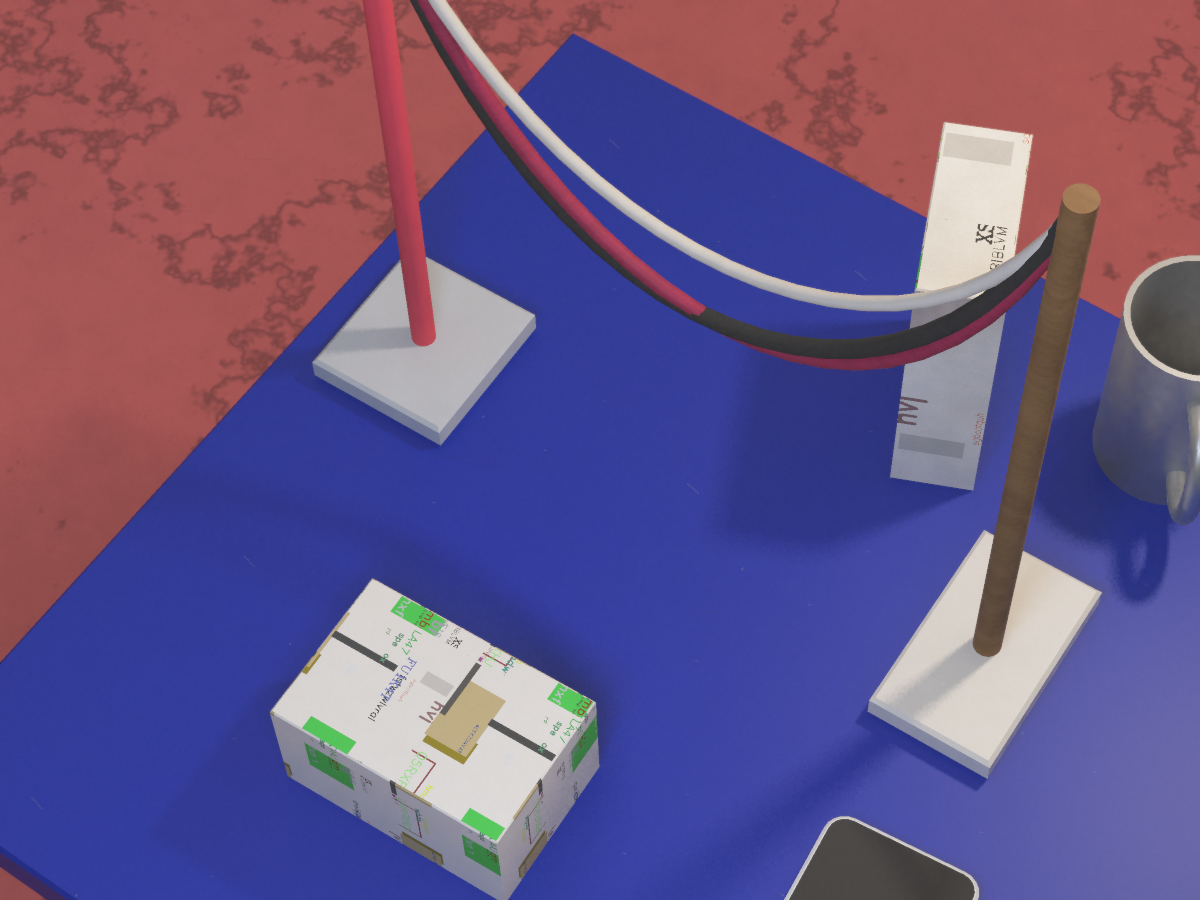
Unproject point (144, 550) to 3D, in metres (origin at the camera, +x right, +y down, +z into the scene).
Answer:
(-0.216, 0.048, 1.271)

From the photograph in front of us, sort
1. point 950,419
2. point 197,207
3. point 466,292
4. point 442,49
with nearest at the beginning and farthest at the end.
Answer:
1. point 442,49
2. point 950,419
3. point 466,292
4. point 197,207

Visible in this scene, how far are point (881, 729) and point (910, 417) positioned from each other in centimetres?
14.4

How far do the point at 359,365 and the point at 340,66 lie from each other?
0.951 m

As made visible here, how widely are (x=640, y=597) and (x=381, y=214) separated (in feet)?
3.065

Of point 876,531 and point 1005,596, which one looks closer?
point 1005,596

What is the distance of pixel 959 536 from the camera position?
1.265m

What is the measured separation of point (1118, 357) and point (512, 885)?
0.362 metres

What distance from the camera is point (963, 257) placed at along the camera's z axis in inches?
45.65

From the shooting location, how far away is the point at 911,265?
1.349 metres

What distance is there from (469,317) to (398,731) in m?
0.256

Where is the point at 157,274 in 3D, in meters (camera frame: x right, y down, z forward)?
(-0.347, -0.138, 2.103)

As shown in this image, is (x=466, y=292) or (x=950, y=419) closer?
(x=950, y=419)

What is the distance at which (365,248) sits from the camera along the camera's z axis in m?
2.111

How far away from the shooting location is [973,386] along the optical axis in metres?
1.204

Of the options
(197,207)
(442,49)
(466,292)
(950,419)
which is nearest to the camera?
(442,49)

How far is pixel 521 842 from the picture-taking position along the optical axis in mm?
1148

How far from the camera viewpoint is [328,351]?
131.1 cm

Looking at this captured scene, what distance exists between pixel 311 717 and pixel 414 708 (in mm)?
44

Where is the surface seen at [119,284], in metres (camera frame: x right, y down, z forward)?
(-0.376, -0.130, 2.098)

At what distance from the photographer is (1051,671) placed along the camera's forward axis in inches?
47.68

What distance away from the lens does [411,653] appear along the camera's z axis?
1164mm
